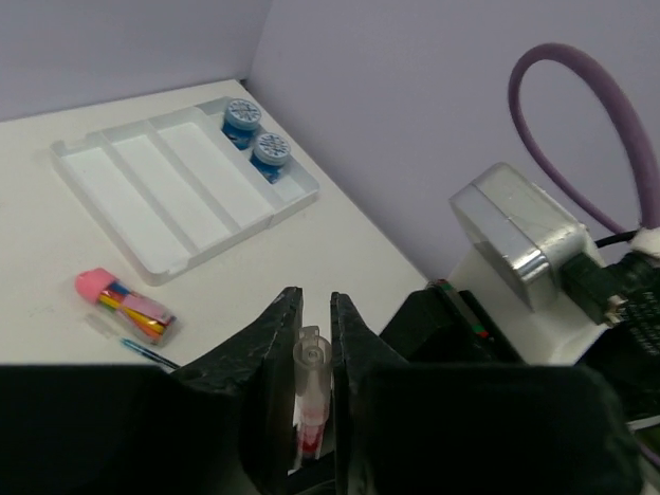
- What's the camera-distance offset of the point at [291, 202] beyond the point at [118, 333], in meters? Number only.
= 0.207
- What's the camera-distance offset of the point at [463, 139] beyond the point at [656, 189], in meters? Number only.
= 0.569
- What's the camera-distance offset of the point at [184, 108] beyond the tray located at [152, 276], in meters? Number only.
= 0.189
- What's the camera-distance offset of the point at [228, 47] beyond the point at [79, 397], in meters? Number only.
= 0.806
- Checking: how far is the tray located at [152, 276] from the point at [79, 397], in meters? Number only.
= 0.575
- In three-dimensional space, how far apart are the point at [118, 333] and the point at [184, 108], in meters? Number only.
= 0.427
